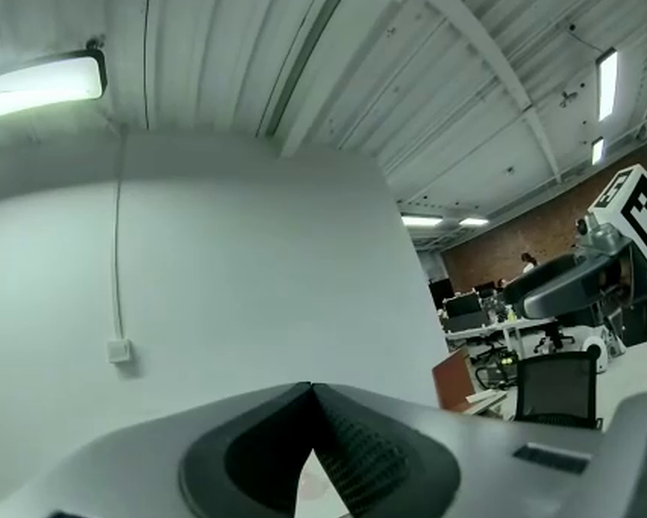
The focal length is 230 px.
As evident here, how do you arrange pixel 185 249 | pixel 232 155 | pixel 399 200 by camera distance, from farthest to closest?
pixel 399 200, pixel 232 155, pixel 185 249

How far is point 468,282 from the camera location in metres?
5.671

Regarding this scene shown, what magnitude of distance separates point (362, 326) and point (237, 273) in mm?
798

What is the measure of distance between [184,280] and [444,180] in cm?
339.3

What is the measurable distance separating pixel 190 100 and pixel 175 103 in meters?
0.096

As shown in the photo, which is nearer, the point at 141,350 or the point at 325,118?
the point at 141,350

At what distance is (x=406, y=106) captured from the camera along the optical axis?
167.2 centimetres

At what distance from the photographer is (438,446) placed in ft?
0.145

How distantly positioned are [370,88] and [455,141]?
1.366 metres

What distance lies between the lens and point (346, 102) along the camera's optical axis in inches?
59.76

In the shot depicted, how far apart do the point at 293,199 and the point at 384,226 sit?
2.547ft

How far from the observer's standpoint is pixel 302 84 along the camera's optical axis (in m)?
1.262

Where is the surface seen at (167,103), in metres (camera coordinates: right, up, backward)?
(-0.918, 0.953, -1.066)

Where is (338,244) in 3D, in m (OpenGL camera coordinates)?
(0.100, 0.095, -1.502)

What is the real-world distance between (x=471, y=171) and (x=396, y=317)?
2741mm

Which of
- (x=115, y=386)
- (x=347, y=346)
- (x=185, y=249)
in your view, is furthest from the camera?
(x=347, y=346)

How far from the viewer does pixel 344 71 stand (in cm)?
127.4

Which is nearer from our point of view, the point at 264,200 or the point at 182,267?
the point at 182,267

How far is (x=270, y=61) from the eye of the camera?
1.077 meters

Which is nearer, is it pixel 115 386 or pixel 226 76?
pixel 115 386

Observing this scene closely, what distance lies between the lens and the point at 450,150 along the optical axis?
94.10 inches

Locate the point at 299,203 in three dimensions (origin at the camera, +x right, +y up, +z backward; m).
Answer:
(-0.156, 0.362, -1.470)

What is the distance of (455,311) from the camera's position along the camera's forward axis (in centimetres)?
361.4
